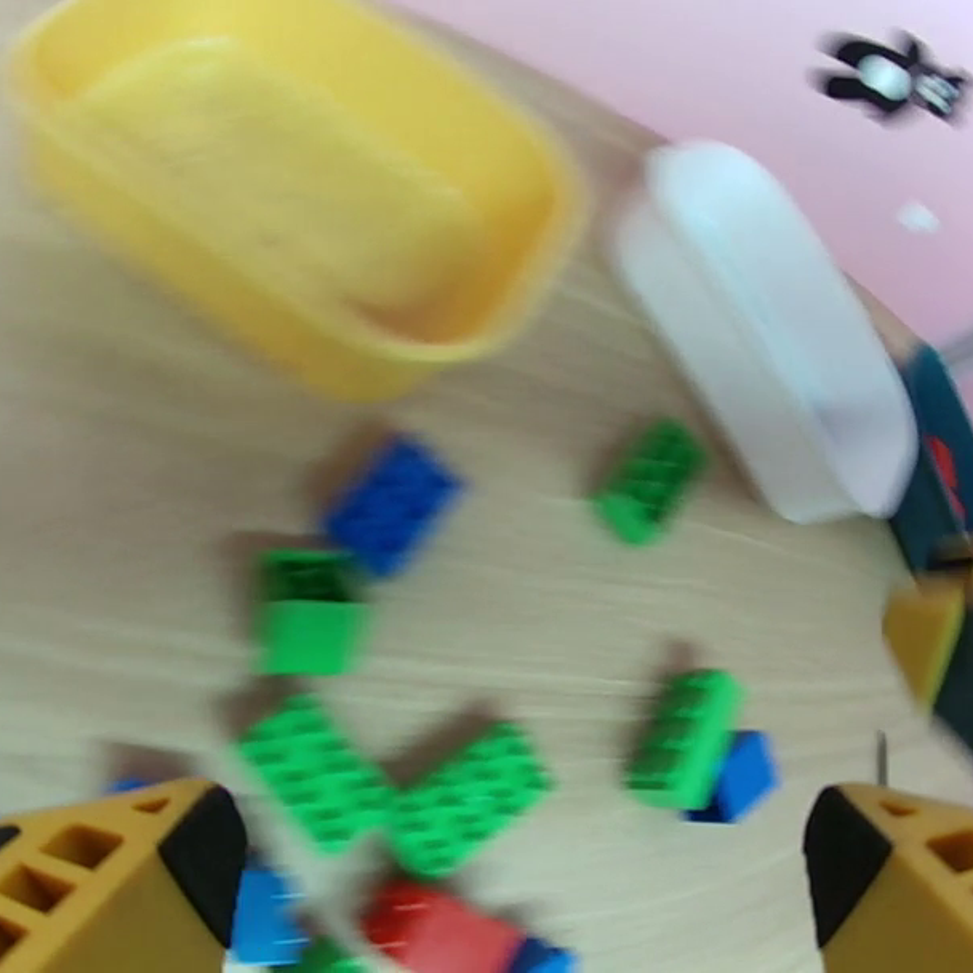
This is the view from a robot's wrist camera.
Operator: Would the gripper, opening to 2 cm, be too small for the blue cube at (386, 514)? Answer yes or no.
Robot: yes
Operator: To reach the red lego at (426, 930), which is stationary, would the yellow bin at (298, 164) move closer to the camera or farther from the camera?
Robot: closer
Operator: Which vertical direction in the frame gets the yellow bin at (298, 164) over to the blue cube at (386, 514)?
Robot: down
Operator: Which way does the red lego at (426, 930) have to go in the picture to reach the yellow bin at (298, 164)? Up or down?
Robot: up
